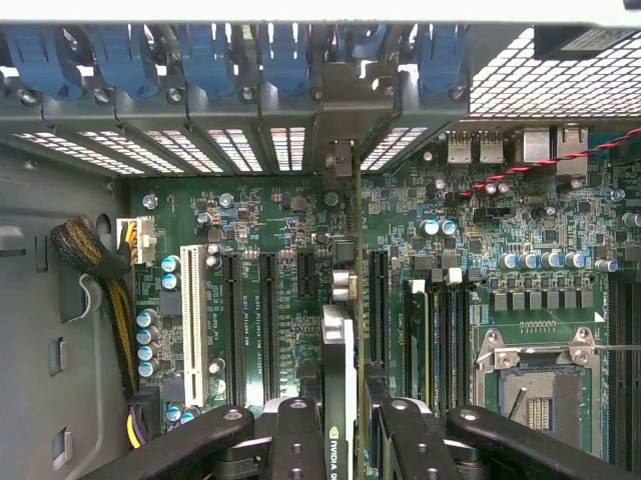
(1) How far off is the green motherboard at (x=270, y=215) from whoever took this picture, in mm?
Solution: 221
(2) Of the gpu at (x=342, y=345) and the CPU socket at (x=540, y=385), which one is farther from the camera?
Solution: CPU socket
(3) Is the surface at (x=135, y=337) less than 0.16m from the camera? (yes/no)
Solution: no
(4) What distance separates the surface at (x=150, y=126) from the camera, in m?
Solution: 0.121
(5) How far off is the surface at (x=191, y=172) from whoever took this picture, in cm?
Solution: 20.4
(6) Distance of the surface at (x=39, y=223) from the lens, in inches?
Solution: 5.9
